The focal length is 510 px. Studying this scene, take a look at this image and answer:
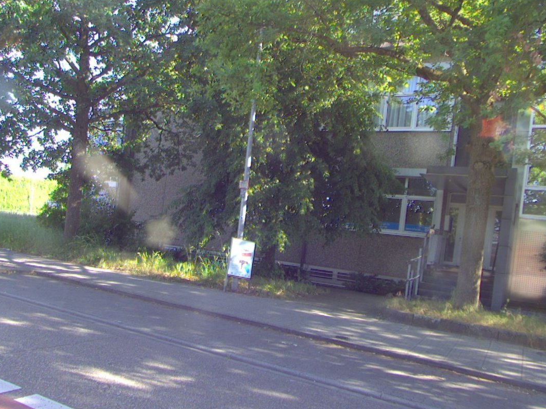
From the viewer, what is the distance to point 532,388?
7010mm

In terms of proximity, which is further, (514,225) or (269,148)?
(514,225)

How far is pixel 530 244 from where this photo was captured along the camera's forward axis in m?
17.5

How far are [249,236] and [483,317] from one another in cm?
613

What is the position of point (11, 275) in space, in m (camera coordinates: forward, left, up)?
(10.92, 5.93, -1.53)

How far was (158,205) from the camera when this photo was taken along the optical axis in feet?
79.7

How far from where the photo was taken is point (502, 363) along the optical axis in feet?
26.4

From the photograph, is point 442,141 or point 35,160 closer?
point 442,141

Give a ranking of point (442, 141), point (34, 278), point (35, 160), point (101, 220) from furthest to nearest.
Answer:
point (35, 160)
point (101, 220)
point (34, 278)
point (442, 141)

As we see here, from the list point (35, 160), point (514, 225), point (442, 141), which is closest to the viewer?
point (442, 141)

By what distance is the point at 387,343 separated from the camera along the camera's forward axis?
8.51m

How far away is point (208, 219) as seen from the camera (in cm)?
1428

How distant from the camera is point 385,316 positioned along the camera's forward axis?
10.8 m

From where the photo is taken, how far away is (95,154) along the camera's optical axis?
21425 millimetres

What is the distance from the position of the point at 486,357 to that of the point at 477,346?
2.63ft

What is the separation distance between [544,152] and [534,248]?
148 inches

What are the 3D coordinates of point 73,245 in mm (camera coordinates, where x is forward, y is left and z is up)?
(15333, 6234, -1240)

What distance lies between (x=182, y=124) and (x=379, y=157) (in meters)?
7.79

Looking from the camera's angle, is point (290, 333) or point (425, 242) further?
point (425, 242)

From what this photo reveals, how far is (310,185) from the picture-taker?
14290 millimetres

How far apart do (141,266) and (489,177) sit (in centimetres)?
871

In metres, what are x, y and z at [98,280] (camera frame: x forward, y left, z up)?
(11.29, 4.01, -1.68)

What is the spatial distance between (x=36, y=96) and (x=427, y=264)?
13104mm
